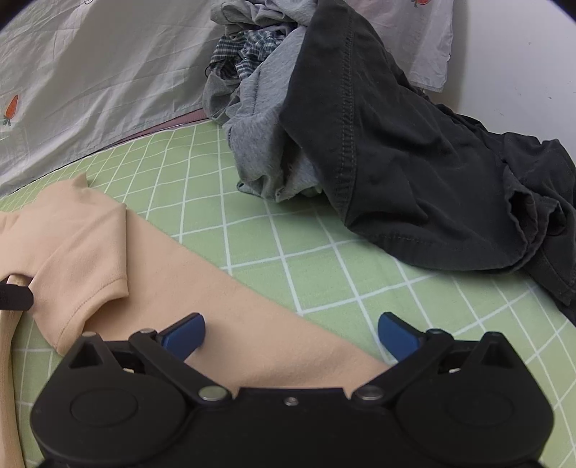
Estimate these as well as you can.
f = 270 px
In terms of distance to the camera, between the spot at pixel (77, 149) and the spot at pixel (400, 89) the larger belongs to the spot at pixel (77, 149).
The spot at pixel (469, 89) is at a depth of 353 mm.
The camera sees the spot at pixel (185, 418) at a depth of 45 mm.
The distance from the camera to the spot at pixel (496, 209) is 181 mm.
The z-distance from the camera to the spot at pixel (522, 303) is 155 mm.
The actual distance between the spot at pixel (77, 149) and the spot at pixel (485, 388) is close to 596 mm.
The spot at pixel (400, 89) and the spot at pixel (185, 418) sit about 299 mm from each other.
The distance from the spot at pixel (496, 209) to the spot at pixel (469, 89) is 348 mm.
